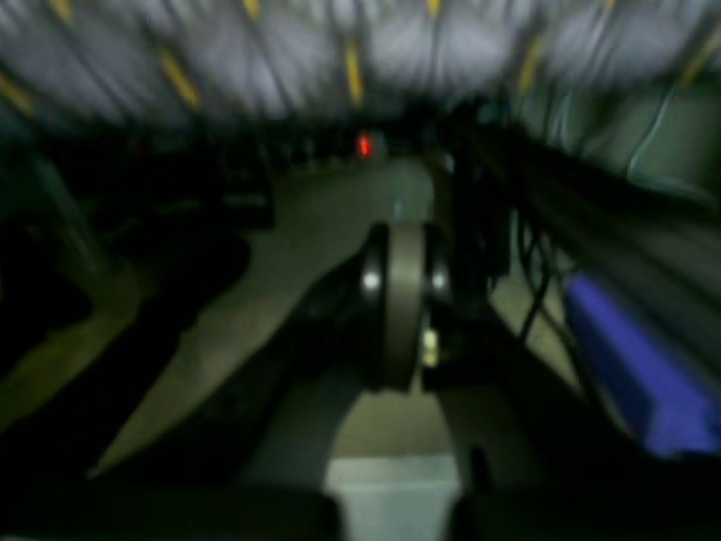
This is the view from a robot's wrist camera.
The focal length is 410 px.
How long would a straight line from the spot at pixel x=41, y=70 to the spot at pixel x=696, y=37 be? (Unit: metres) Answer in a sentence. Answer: The spot at pixel x=41, y=70 and the spot at pixel x=696, y=37 are 0.144 metres apart.
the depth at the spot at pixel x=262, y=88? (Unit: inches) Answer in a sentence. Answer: Looking through the camera, the spot at pixel x=262, y=88 is about 3.7 inches away.
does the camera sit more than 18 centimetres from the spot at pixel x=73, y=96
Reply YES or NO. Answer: NO
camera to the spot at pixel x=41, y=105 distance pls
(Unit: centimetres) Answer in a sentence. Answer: The distance from the camera to the spot at pixel x=41, y=105 is 9.9 centimetres.
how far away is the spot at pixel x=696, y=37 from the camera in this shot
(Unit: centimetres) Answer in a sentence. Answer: Seen from the camera, the spot at pixel x=696, y=37 lies at a depth of 8.4 centimetres.
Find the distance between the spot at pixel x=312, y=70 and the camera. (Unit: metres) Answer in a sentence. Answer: The range from the camera to the spot at pixel x=312, y=70 is 0.092 metres.
